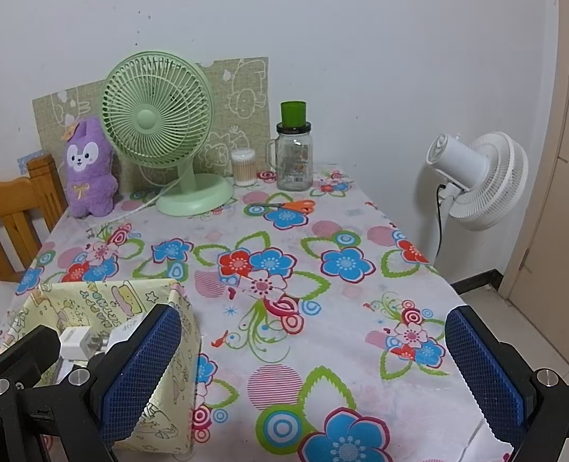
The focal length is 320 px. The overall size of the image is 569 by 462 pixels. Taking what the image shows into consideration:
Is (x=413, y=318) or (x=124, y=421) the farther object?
(x=413, y=318)

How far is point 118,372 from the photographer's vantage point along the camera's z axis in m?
0.075

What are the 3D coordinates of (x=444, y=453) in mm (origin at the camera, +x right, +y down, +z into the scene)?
(142, 211, 221)

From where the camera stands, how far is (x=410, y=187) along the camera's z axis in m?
0.934

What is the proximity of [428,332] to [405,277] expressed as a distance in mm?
107

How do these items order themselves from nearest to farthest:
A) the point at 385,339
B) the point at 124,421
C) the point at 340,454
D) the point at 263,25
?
1. the point at 124,421
2. the point at 340,454
3. the point at 385,339
4. the point at 263,25

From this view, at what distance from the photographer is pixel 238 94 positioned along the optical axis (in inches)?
27.37

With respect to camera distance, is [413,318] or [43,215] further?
[43,215]

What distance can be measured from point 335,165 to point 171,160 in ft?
1.397

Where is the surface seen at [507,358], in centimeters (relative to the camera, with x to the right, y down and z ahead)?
(6.2, 3.7, 7.0)

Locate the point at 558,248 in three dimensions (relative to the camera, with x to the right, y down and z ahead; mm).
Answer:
(1062, 82, 924)

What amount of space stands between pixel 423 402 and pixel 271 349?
0.178 m

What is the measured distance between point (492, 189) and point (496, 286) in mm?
902

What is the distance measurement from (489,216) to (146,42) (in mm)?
910

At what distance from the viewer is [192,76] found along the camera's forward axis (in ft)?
1.532

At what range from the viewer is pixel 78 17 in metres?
0.498

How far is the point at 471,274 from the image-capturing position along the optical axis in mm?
1263

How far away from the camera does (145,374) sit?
8.6 cm

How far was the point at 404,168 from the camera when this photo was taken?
0.894m

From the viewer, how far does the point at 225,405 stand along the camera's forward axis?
0.962 feet

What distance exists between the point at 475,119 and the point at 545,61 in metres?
0.441

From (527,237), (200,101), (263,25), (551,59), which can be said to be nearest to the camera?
(200,101)
